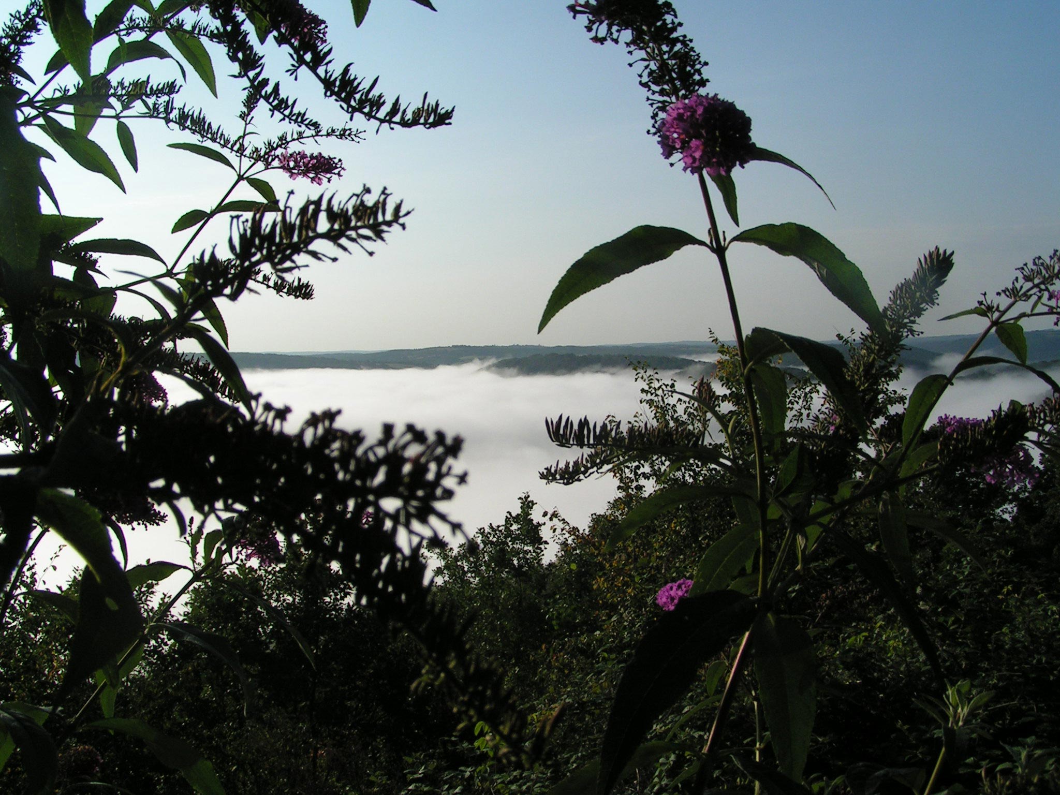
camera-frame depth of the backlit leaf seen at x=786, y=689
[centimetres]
66.7 cm.
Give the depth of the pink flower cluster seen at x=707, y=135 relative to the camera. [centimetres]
71.2 cm.
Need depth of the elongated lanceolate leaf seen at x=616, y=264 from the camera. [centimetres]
70.3 cm.
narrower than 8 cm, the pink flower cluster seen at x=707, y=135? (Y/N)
Y.
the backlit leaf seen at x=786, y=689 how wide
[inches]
1.5 in.
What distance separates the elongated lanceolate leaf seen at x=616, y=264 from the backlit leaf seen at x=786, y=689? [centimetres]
30.3 cm.
